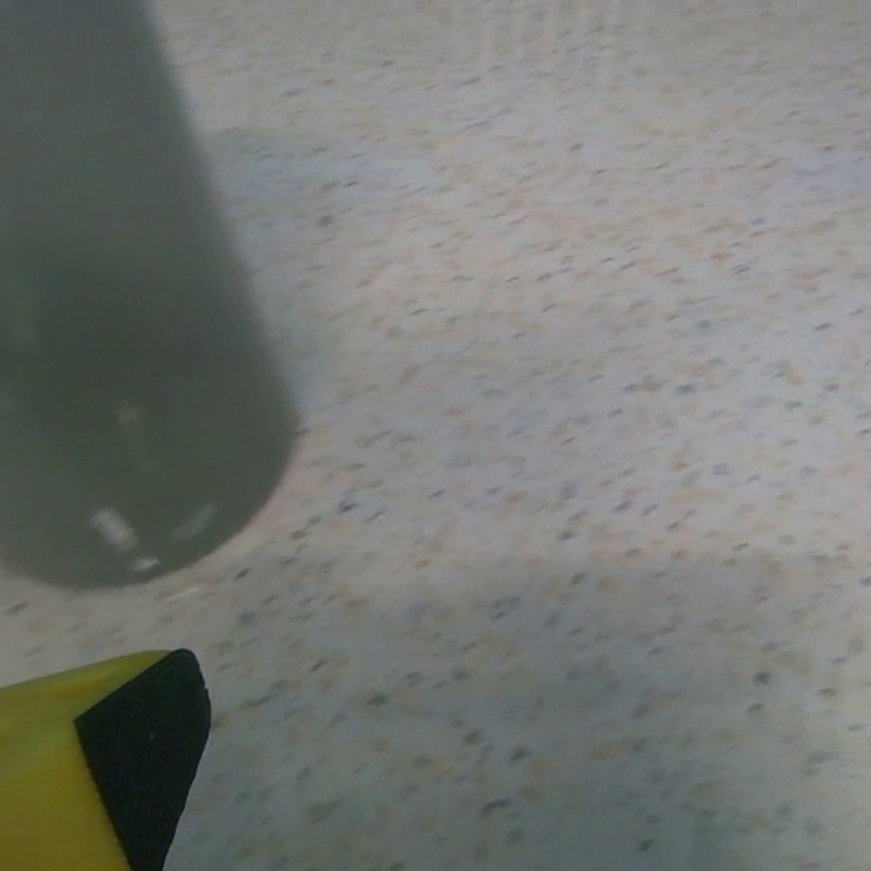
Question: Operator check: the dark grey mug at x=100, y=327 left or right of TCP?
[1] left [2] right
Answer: [1]

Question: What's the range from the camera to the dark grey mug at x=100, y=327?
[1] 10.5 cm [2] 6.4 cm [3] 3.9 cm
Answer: [1]

